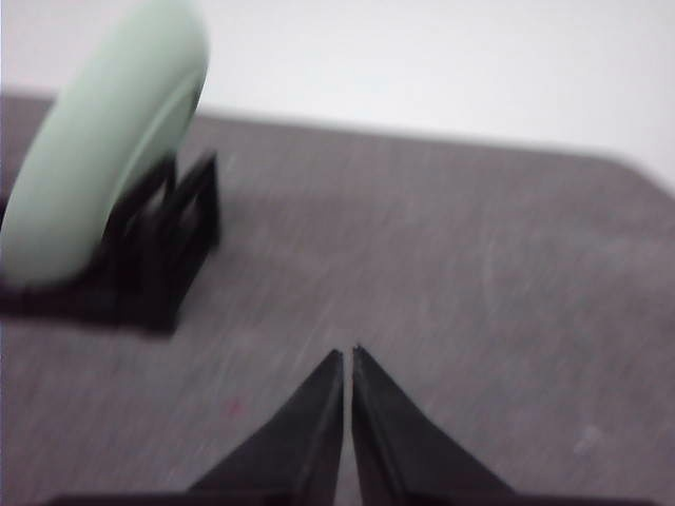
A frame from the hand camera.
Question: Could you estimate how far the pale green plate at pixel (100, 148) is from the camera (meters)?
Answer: 0.21

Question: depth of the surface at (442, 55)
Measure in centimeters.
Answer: 66

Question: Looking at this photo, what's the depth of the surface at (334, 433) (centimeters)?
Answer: 9

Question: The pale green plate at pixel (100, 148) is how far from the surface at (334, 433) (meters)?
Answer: 0.18

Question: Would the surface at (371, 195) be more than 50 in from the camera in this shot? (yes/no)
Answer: No

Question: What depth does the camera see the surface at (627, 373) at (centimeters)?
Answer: 31

